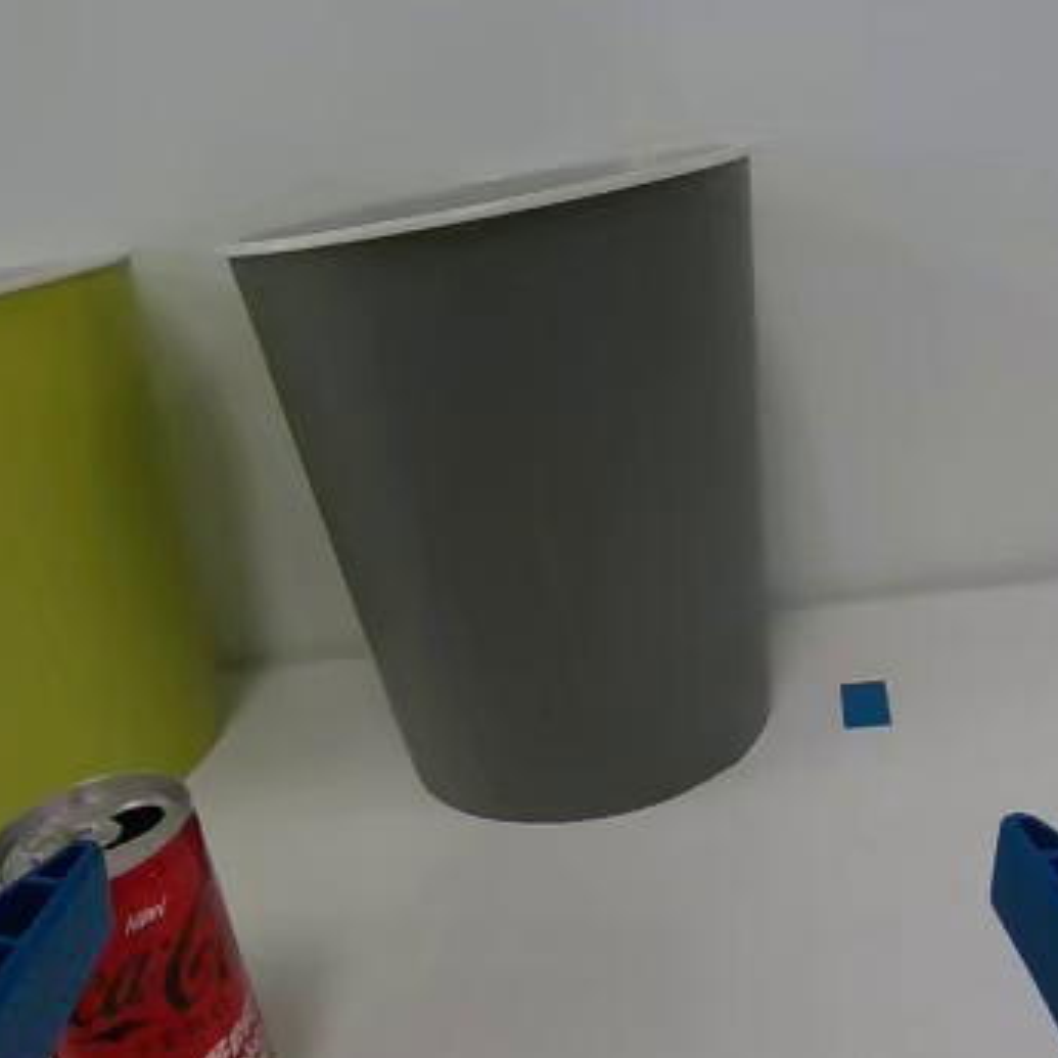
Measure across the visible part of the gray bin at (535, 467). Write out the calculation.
Physical size ≈ 16.1 cm
Edge pixels: (336, 547), (755, 454)
Apparent size = √((755 − 336)² + (547 − 454)²) = 429 px
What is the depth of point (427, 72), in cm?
54.1
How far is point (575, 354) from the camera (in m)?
0.39
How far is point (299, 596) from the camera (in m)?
0.64
